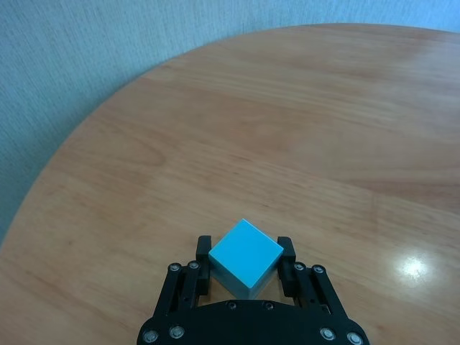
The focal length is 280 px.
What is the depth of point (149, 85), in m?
0.324
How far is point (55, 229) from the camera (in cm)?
20.5
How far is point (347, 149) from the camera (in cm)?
24.3
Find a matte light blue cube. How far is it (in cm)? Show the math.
Pixel: (245, 256)
Opposite edges: (223, 285), (264, 234)
Apparent size = √((264 - 223)² + (285 - 234)²) = 65 px
Actual size ≈ 3.9 cm
Depth = focal length × actual size / apparent size = 280 × 3.9 / 65 = 16.8 cm
